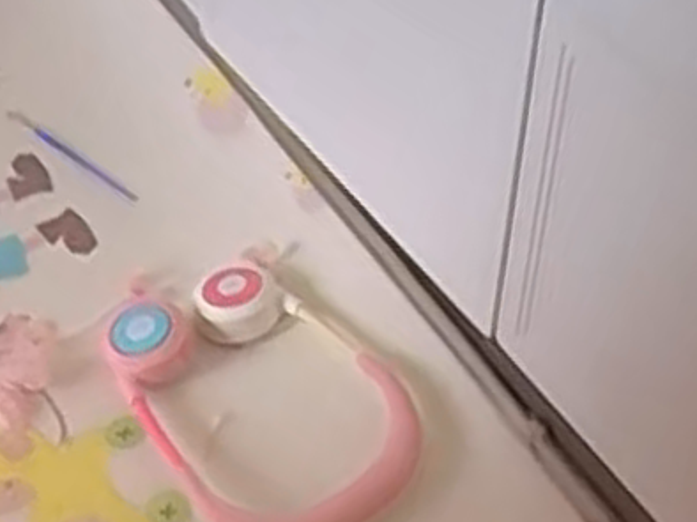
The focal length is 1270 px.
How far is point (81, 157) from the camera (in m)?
1.09
